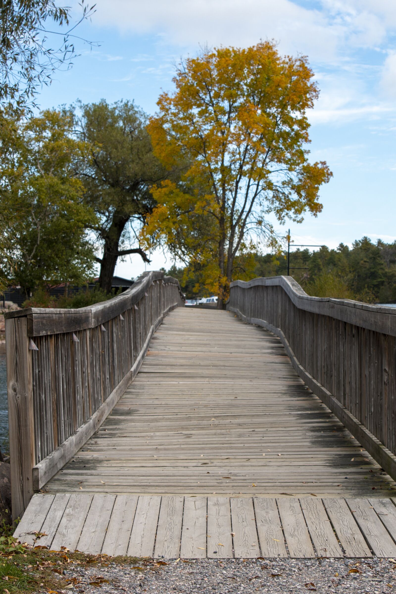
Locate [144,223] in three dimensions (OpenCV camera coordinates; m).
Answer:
(-2.82, -3.90, 30.17)

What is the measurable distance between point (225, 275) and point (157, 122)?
22.9ft

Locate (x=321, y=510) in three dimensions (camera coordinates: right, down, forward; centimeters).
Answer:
(70, 122, 325)

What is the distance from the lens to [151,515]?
3221mm

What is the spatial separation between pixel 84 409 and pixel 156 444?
65 cm

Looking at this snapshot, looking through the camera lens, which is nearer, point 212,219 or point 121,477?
point 121,477

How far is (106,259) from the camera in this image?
31891 mm

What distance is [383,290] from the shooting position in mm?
60250

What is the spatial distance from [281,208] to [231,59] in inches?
244

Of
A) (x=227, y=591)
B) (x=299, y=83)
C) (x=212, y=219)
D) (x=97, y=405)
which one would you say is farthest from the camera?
(x=212, y=219)

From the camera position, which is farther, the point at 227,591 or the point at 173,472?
the point at 173,472

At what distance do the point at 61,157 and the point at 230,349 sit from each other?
74.4 ft

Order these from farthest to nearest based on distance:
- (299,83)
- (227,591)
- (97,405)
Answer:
(299,83) → (97,405) → (227,591)

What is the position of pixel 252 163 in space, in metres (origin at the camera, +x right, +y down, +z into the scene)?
(2.15, -5.26, 22.52)

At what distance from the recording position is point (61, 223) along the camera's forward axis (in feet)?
94.8

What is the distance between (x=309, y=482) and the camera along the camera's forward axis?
3.70 meters

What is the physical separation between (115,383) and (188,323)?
6697 mm

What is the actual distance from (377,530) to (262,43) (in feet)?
76.1

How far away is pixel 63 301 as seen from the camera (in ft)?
91.7

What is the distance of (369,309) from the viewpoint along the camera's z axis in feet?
13.4

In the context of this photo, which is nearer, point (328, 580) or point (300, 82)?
point (328, 580)

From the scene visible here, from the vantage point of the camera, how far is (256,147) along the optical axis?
70.4ft

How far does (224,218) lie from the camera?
24.6 m
